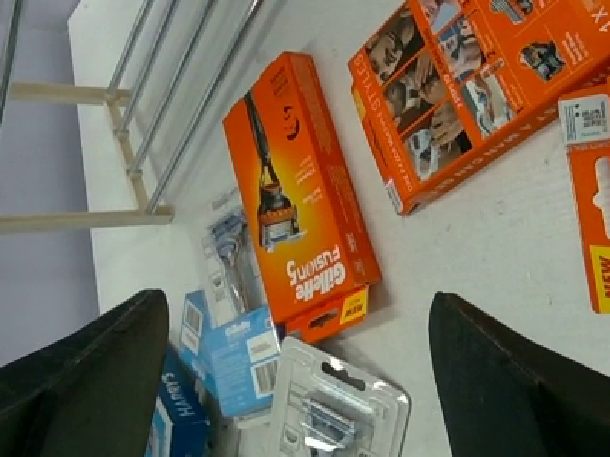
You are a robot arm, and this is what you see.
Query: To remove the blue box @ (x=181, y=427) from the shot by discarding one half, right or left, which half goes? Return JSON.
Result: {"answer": "left"}
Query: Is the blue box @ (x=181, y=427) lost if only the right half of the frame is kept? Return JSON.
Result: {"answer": "yes"}
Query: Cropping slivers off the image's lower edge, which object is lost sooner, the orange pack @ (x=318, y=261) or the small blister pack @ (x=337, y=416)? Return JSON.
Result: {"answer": "the small blister pack"}
